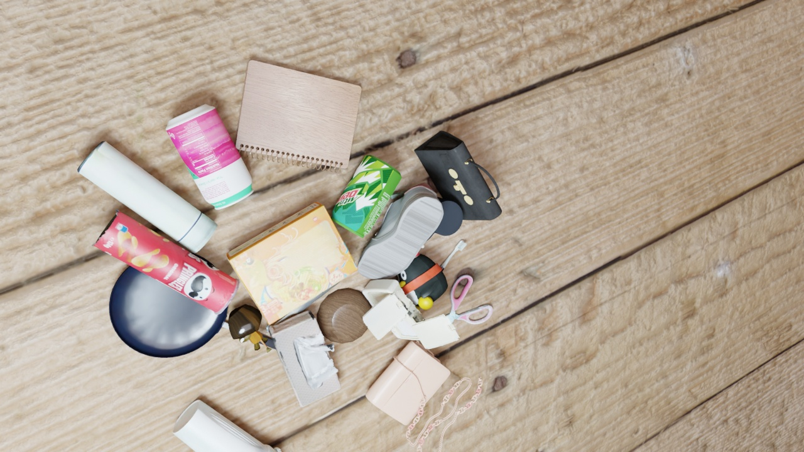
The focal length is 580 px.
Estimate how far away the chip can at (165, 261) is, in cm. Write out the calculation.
Opposite edges: (106, 227), (232, 299)
Actual size parallel to the image plane ≈ 24.5 cm
Apparent size = sqrt((232 - 106)^2 + (299 - 227)^2) = 145 px
Distance from the camera = focal length * actual size / apparent size = 580 * 24.5 / 145 = 98.0 cm
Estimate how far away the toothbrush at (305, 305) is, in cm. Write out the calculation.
Opposite edges: (266, 328), (335, 284)
Actual size parallel to the image plane ≈ 16.1 cm
Apparent size = sqrt((335 - 266)^2 + (328 - 284)^2) = 82 px
Distance from the camera = focal length * actual size / apparent size = 580 * 16.1 / 82 = 113.9 cm
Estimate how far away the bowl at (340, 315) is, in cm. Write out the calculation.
Opposite edges: (343, 288), (343, 343)
Actual size parallel to the image plane ≈ 11.1 cm
Apparent size = 343 - 288 = 55 px
Distance from the camera = focal length * actual size / apparent size = 580 * 11.1 / 55 = 117.1 cm
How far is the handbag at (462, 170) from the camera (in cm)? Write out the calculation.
Opposite edges: (429, 138), (495, 219)
Actual size parallel to the image plane ≈ 20.1 cm
Apparent size = sqrt((495 - 429)^2 + (219 - 138)^2) = 104 px
Distance from the camera = focal length * actual size / apparent size = 580 * 20.1 / 104 = 112.1 cm
